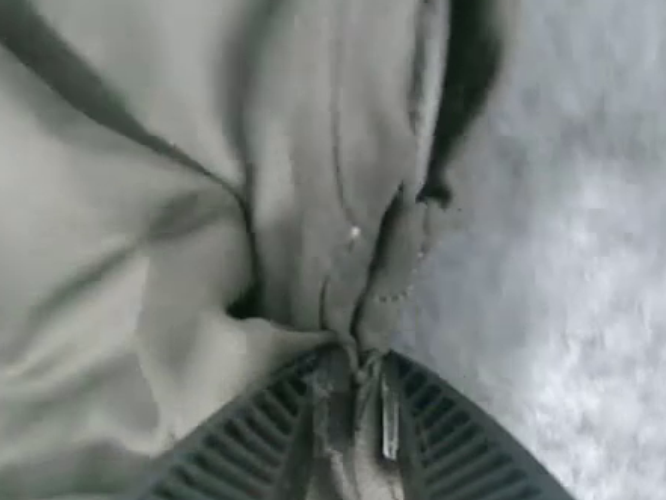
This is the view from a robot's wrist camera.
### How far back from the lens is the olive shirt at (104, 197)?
~14.7 cm

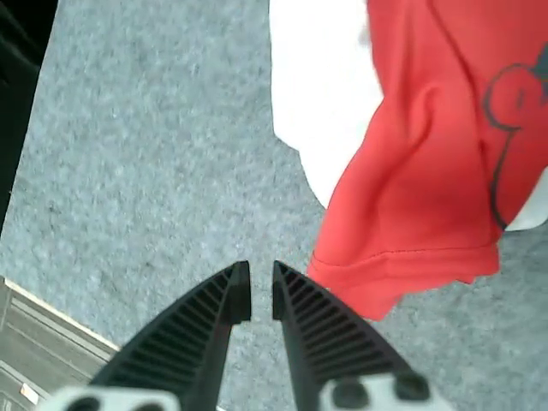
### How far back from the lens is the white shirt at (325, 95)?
~20.3 cm

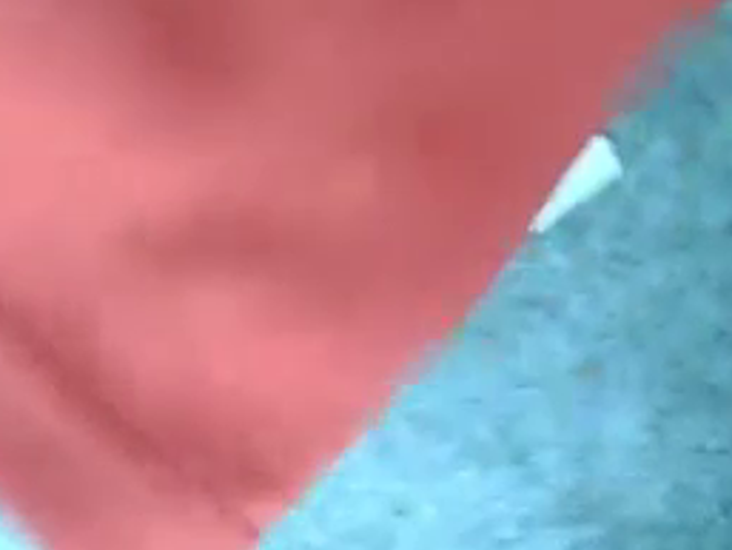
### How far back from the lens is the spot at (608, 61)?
~16.8 cm

